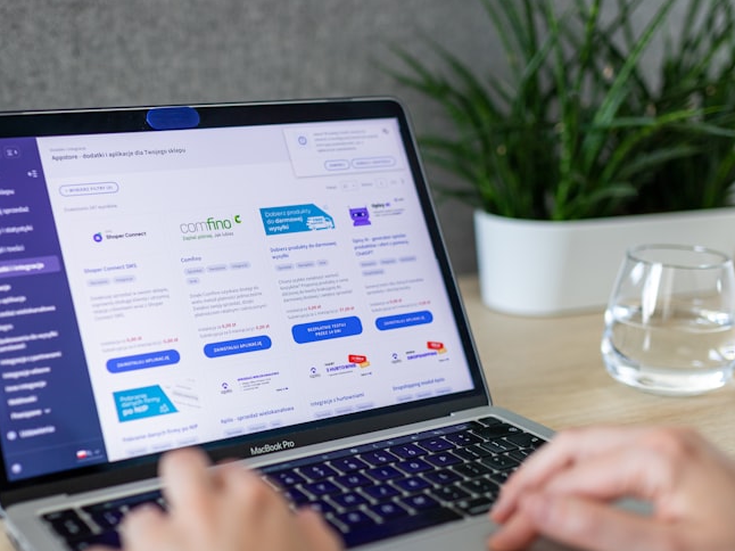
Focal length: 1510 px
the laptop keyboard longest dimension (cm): 24.2
